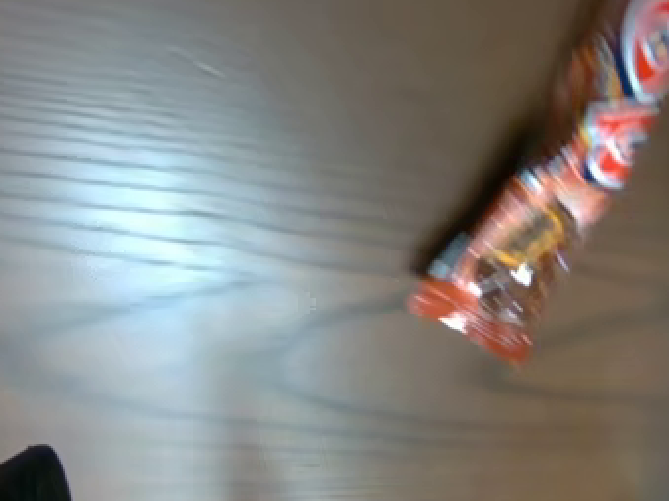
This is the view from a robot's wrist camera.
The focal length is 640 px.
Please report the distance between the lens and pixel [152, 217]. 8.8 inches
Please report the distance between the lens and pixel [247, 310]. 9.7 inches
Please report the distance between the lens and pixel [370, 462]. 11.8 inches
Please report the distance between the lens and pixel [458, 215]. 9.3 inches
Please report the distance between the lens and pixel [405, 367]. 10.7 inches
